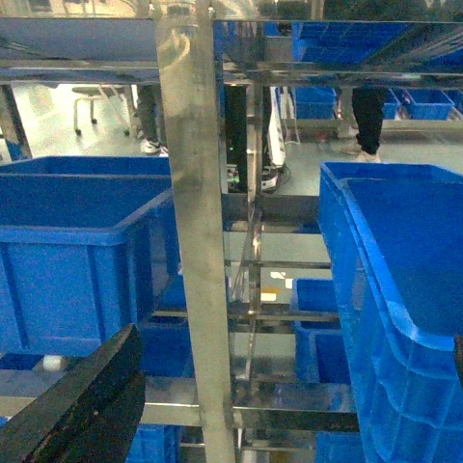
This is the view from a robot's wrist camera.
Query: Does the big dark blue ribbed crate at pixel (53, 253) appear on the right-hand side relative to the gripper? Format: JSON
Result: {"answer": false}
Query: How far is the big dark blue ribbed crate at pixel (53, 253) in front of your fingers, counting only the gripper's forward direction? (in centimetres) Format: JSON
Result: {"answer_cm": 29.7}
